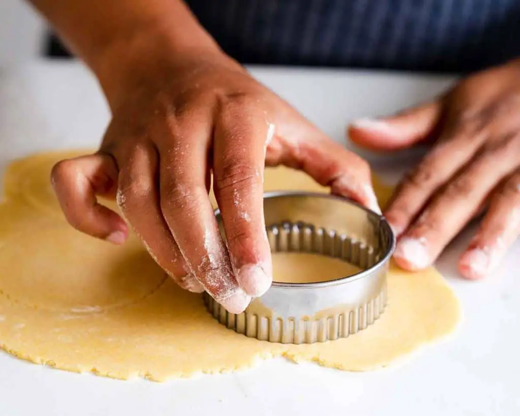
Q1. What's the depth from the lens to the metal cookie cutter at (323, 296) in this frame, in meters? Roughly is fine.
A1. 0.39 m

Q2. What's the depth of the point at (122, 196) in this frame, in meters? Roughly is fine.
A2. 0.41 m

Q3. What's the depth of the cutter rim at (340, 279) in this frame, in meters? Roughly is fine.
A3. 0.39 m

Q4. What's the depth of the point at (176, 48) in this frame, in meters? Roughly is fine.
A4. 0.47 m

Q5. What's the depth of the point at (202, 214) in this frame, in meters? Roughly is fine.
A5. 0.39 m

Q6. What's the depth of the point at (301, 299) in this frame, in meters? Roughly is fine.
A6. 0.39 m

